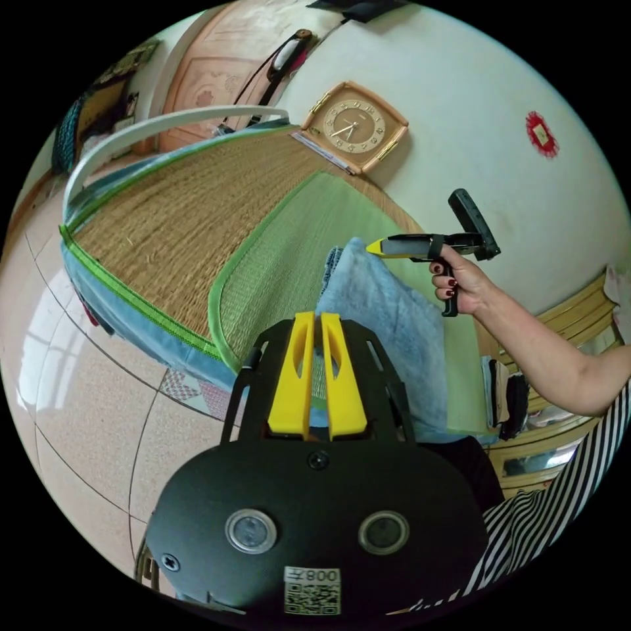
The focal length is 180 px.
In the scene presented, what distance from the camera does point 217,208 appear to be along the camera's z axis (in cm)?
31.3

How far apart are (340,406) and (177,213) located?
1.366ft

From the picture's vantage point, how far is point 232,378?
0.824 feet

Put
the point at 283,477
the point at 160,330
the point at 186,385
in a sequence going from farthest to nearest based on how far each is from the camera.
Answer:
the point at 186,385 → the point at 160,330 → the point at 283,477

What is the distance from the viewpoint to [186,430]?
2.148ft

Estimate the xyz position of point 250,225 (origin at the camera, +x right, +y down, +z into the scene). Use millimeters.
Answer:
(-145, -207, 348)

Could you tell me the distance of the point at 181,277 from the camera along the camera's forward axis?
23.3 cm

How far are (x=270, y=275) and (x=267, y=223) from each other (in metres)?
0.150

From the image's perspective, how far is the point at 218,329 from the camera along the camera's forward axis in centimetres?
23.4

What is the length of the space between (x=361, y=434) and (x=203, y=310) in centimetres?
26.4

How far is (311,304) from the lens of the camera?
357 millimetres

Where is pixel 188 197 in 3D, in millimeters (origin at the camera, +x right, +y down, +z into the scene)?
(-277, -267, 282)

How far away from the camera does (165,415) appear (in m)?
0.624

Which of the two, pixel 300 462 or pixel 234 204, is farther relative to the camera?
pixel 234 204

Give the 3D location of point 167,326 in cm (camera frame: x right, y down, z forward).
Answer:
(-20.6, 0.5, 20.2)

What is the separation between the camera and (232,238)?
310 mm

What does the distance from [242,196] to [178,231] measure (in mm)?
195

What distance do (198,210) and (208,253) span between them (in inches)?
4.74

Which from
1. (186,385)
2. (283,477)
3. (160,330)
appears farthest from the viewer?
(186,385)

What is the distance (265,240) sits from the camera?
0.349 meters

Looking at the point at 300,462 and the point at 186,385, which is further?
the point at 186,385

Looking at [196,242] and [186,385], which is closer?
[196,242]

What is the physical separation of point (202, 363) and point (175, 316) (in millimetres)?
80
